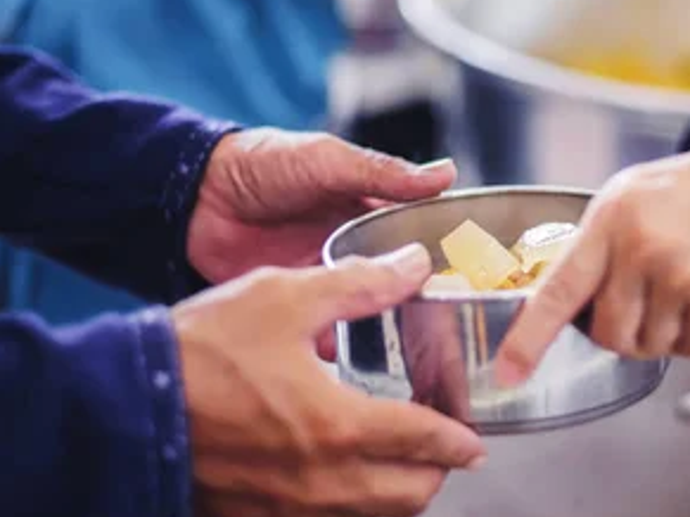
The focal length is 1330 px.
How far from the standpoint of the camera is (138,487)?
1.77 feet

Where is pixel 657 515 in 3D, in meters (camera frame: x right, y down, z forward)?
(0.21, 0.18, 0.90)

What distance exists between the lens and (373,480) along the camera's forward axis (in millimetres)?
573

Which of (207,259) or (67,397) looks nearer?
(67,397)

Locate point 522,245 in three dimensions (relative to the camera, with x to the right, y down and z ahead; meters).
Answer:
(0.09, -0.01, 0.65)

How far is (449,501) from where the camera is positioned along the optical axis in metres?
0.90

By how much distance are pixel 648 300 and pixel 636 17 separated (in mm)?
1208

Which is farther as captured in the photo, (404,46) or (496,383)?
(404,46)

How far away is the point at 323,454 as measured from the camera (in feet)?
1.84

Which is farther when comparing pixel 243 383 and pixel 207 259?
pixel 207 259

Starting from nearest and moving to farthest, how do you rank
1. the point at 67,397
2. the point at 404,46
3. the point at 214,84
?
the point at 67,397
the point at 214,84
the point at 404,46

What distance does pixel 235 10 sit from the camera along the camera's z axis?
1374mm

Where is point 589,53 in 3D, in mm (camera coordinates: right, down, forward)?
(315, -265, 1695)

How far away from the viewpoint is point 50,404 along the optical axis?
0.54 metres

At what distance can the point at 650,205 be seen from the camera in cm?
54

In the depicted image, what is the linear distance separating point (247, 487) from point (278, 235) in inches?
11.7

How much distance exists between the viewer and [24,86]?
2.83 ft

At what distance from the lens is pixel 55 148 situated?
845 mm

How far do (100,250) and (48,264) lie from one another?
0.40 meters

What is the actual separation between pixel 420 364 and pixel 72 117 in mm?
354

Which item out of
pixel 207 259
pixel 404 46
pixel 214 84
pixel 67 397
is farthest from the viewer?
pixel 404 46

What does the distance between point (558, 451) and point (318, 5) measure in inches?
27.4

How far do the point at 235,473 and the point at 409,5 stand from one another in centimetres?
85
